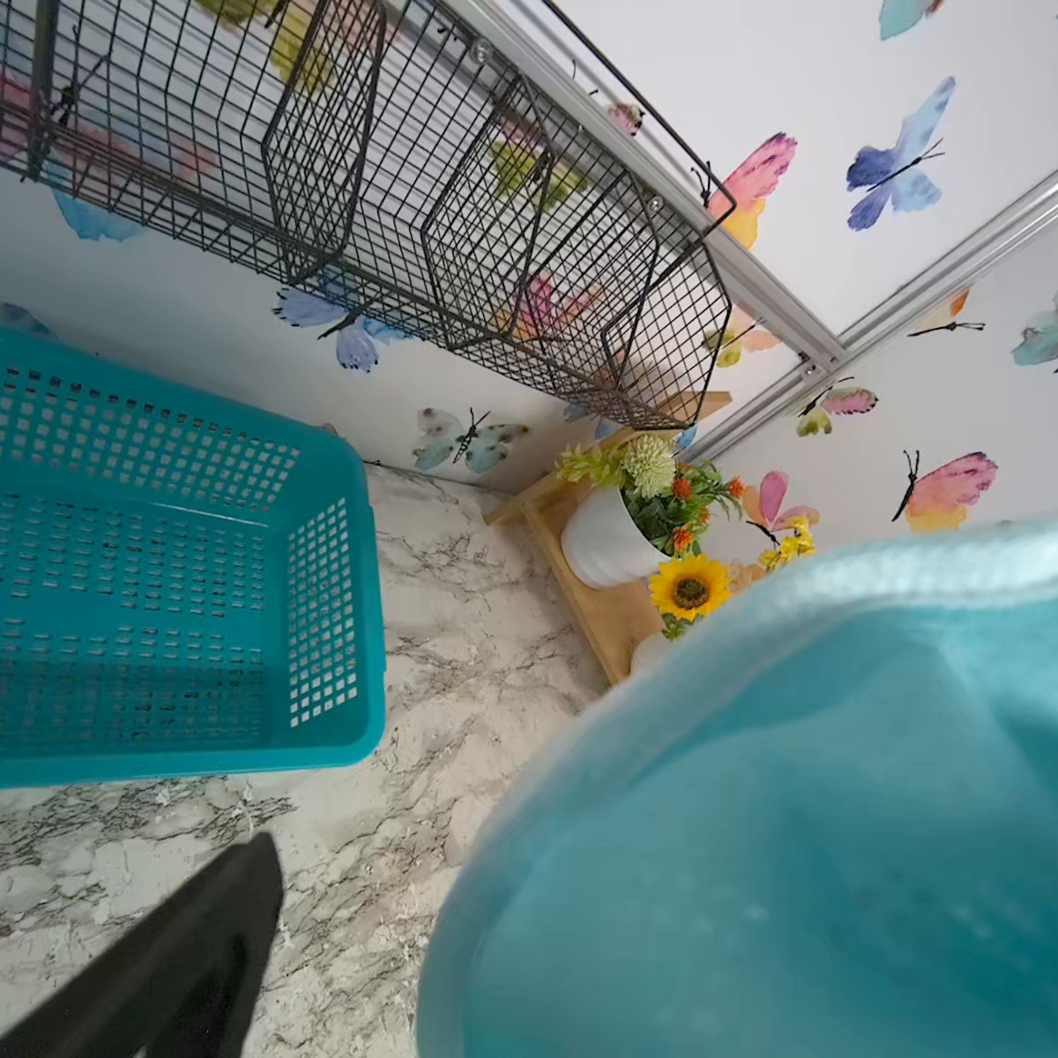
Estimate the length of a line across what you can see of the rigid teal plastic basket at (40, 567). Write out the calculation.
True size ≈ 25.7 cm
Edge pixels: (40, 339), (40, 784)
Size in the image = 784 - 339 = 445 px
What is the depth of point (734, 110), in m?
0.49
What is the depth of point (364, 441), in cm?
66.4
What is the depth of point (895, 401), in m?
0.75
